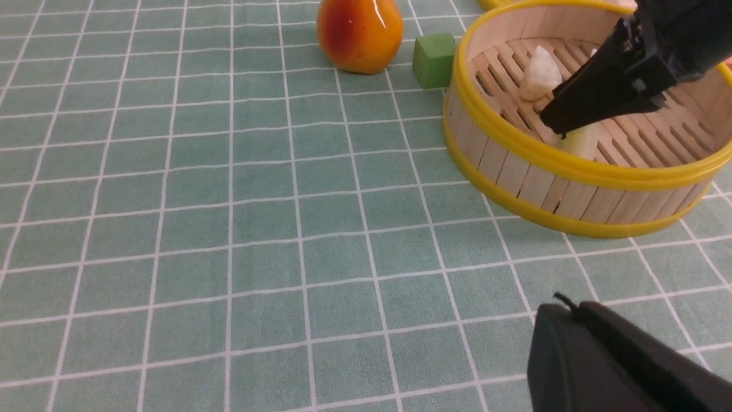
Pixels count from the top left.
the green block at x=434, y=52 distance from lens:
46.8 cm
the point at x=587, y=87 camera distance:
34.6 cm
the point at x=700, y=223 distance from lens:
40.2 cm
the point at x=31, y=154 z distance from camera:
41.9 cm
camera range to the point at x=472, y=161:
40.3 cm
